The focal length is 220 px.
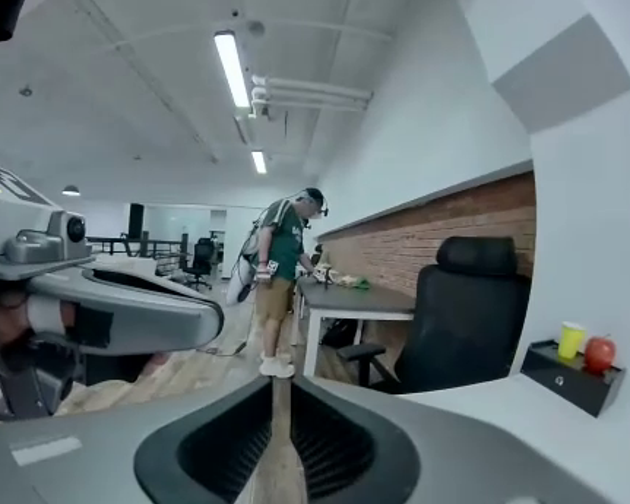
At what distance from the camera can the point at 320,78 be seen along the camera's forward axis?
8.396 feet

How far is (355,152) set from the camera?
2713 millimetres

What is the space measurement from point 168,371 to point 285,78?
11.821 feet

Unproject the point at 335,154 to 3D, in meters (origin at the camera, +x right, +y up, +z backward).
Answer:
(0.402, 1.793, -3.931)

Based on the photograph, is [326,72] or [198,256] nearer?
[326,72]

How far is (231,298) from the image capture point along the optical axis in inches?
74.14

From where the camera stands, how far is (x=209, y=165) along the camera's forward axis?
5075mm

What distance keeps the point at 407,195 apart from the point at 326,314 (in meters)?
1.023

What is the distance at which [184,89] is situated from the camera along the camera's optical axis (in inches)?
103.33

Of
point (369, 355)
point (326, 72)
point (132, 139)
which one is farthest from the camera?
point (132, 139)

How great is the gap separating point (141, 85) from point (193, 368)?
12.560 ft

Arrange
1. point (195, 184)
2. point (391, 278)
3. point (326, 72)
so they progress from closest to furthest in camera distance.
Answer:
point (391, 278) < point (326, 72) < point (195, 184)

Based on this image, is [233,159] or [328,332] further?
[233,159]

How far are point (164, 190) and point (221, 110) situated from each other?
112.62 inches

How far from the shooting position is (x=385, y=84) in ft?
6.052

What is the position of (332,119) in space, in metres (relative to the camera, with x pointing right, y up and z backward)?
(0.313, 2.045, -3.178)

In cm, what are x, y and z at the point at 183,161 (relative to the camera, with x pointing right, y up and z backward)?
(-327.9, 239.9, -483.9)

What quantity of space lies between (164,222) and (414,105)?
620.4cm

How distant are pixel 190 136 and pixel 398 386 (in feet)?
16.997

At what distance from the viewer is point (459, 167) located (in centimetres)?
101.3

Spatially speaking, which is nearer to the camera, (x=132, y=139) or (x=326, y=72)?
(x=326, y=72)

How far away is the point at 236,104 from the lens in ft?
8.385

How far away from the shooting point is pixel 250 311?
3366 millimetres
